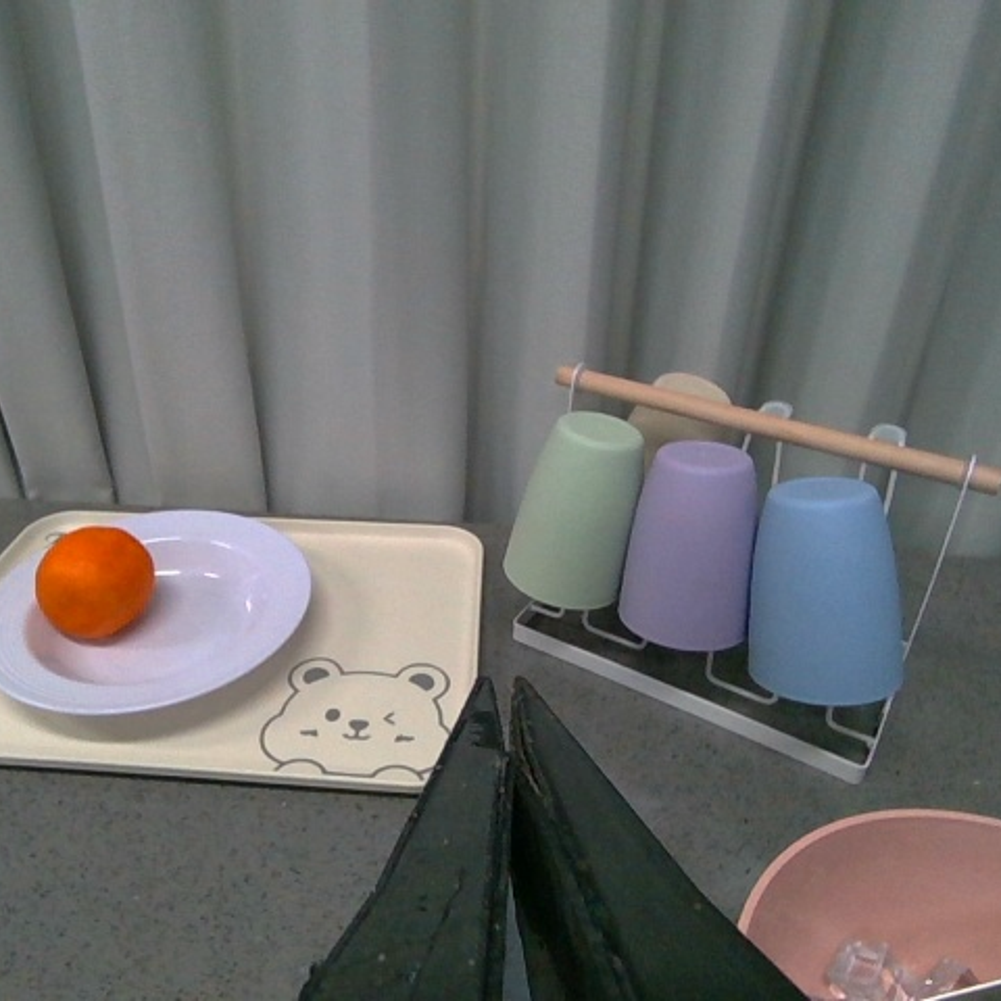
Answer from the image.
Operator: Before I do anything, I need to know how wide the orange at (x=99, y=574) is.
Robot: About 7.5cm.
